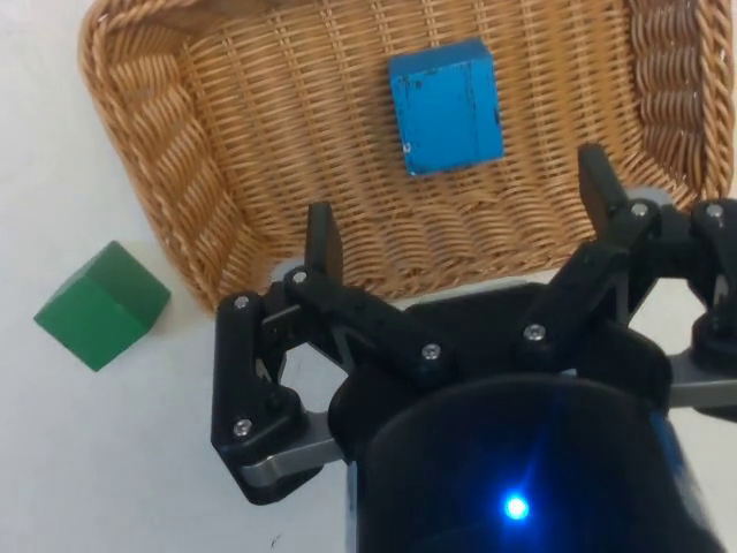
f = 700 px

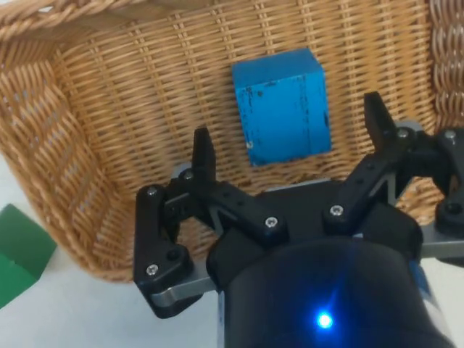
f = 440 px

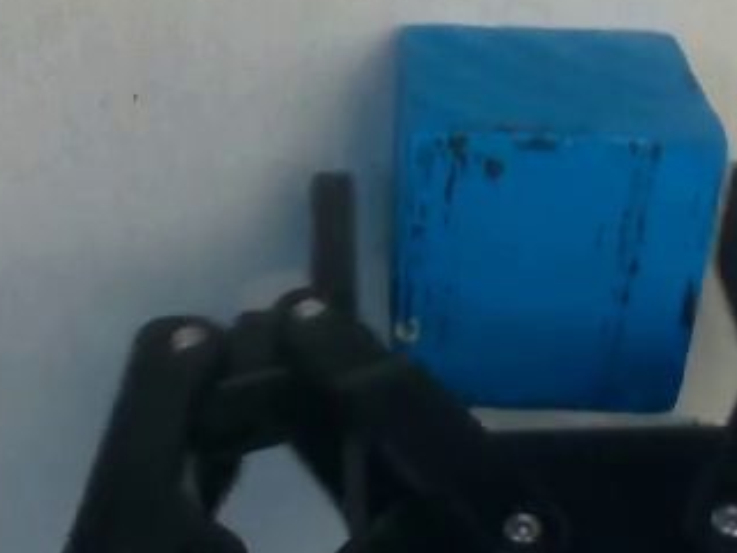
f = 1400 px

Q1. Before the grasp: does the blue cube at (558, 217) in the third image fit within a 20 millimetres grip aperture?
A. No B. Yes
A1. A.

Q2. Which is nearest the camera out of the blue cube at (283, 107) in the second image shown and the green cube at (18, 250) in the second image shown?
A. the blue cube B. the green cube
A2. A.

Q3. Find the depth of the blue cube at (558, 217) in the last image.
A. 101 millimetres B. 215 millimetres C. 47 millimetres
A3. B.

